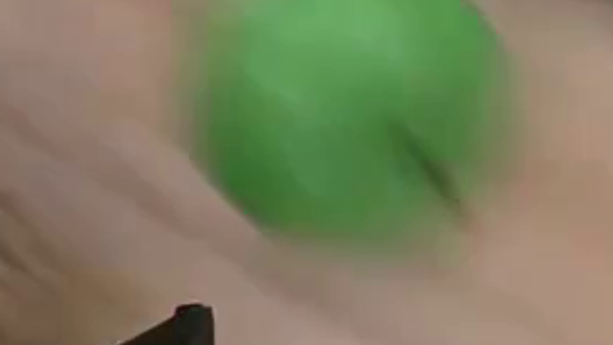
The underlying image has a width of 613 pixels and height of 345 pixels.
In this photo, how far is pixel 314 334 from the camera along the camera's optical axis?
0.237 m

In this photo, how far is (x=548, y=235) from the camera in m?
0.219

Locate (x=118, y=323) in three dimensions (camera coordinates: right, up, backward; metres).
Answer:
(-0.063, -0.052, -0.258)

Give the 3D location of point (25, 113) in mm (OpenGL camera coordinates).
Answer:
(-98, 20, -279)

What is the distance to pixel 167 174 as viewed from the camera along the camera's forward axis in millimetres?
259

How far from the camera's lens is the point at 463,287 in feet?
0.737

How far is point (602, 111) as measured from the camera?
0.221 m

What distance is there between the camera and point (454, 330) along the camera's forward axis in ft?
0.734

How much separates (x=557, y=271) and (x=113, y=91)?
0.535 ft

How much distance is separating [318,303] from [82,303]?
0.277ft

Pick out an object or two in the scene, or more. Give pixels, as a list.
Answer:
- apple [350,86]

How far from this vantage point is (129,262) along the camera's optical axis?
26.0 cm

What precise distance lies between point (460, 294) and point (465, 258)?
0.011 meters

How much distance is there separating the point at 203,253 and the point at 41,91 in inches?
3.37

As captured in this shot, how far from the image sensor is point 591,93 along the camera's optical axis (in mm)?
222
